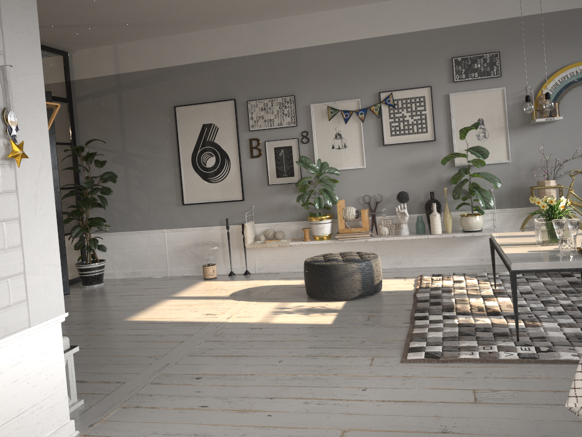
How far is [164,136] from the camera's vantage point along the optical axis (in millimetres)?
6874

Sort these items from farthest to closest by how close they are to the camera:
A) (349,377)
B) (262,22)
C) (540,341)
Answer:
(262,22)
(540,341)
(349,377)

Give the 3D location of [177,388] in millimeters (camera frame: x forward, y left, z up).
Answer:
(3236, 654, -972)

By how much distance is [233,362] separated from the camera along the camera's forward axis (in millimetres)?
3577

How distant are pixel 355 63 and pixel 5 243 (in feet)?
15.3

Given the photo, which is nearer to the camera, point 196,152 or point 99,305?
point 99,305

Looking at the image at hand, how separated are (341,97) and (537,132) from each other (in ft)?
7.05

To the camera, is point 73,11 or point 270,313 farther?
point 73,11

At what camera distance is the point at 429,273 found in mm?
5824

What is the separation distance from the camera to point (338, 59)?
621cm

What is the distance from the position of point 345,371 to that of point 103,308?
10.2 feet

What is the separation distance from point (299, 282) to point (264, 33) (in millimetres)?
2945

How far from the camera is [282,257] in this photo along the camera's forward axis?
21.7 feet

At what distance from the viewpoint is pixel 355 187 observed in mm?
6309

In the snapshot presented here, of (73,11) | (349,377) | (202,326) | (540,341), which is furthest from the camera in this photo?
(73,11)

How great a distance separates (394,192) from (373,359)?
3.08m

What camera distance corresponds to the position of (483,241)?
19.7ft

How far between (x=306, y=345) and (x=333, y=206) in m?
2.82

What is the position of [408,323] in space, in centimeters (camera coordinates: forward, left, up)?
(409, -86, -77)

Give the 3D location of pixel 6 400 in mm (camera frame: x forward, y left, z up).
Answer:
(2360, 1185, -754)

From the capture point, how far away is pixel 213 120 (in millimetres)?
6656

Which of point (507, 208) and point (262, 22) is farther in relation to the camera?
point (262, 22)

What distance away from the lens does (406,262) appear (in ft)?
20.4
